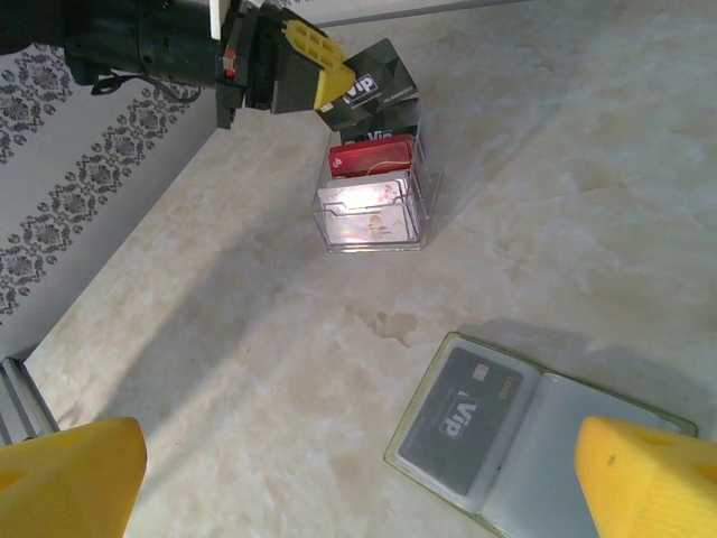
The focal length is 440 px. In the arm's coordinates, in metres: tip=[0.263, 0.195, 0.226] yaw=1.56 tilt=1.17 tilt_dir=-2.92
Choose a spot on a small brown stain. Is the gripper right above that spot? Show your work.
Small brown stain: at (387, 325)
Where the gripper would land: below the picture
Error right in the picture ≈ -0.083 m
Error up in the picture ≈ 0.164 m
Picture right, in the arm's axes = (cos(yaw), sin(yaw)) = (cos(1.56), sin(1.56)) = (0.011, 1.000)
Picture up, in the arm's axes = (-sin(yaw), cos(yaw)) = (-1.000, 0.011)
Move = error right * picture right + error up * picture up = -0.083 * (0.011, 1.000) + 0.164 * (-1.000, 0.011) = (-0.165, -0.081) m
Target = tip + move = (0.263, 0.195) + (-0.165, -0.081) = (0.098, 0.114) m
Distance to move = sqrt((-0.165)^2 + (-0.081)^2) = 0.184 m
Lined up (within 0.02 m)? 0.184 >= 0.02, so no
